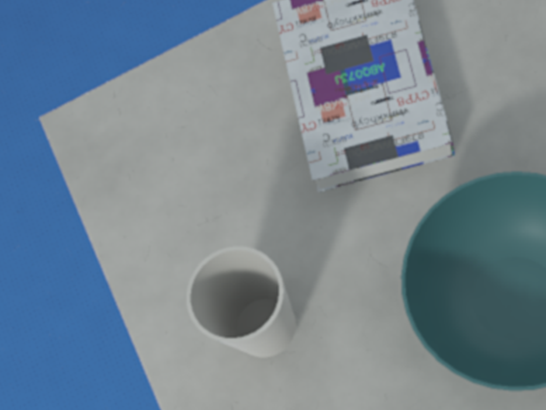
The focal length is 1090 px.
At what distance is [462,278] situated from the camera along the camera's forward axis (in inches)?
35.14

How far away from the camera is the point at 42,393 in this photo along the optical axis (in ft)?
6.412

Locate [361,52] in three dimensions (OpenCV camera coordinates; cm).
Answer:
(7.8, -13.3, 96.0)

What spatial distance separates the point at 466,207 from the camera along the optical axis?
87.9cm

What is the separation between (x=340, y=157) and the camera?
92.9 cm

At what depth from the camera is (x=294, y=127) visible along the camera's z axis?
981mm

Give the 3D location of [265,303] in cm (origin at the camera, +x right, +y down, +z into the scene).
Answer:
(-0.6, 8.4, 92.5)

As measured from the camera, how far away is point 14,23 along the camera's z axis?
2245 millimetres

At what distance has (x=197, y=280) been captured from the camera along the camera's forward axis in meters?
0.843

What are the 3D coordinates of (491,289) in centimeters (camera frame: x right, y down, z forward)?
(18.0, 7.0, 88.6)

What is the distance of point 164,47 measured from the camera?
7.049ft

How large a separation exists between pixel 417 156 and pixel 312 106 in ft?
0.335

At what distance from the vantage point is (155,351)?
3.072ft
